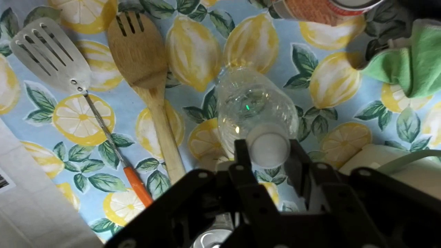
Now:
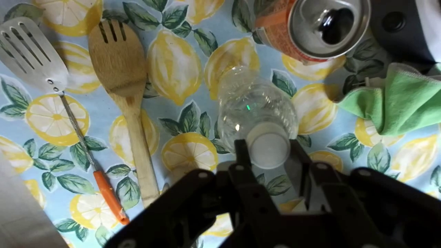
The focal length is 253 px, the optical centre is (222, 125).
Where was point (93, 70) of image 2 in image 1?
[114, 65]
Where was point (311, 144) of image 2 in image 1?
[337, 116]
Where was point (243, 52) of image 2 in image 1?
[261, 29]
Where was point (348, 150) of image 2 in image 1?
[376, 118]
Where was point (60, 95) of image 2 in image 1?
[84, 95]
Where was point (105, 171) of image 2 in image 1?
[134, 166]
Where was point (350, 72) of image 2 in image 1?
[372, 37]
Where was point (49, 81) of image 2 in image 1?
[72, 81]
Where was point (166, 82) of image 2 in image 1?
[187, 69]
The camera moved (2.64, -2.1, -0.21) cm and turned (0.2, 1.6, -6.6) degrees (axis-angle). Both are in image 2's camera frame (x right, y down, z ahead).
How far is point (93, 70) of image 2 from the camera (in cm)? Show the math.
Same point in image 1: (114, 65)
Lens distortion: small
Without the rotation = (114, 65) rotated by (-0.2, -1.6, 6.6) degrees = (113, 53)
Disparity in x = 113 - 93 = 20 px
Pixels from centre = 113 - 222 = -109 px
Depth = (focal length · move right - pixels from centre · move ahead) / disparity = (253 · 2.64 - (-109) · (-0.21)) / 20 = (667.92 - 22.89) / 20 = 645.03 / 20 = 32.3 cm
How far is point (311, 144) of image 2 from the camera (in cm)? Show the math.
Same point in image 1: (337, 116)
Lens distortion: small
Without the rotation = (337, 116) rotated by (-0.2, -1.6, 6.6) degrees = (329, 130)
Disparity in x = 329 - 311 = 18 px
Pixels from centre = 329 - 222 = 107 px
Depth = (focal length · move right - pixels from centre · move ahead) / disparity = (253 · 2.64 - 107 · (-0.21)) / 18 = (667.92 - (-22.47)) / 18 = 690.39 / 18 = 38.4 cm
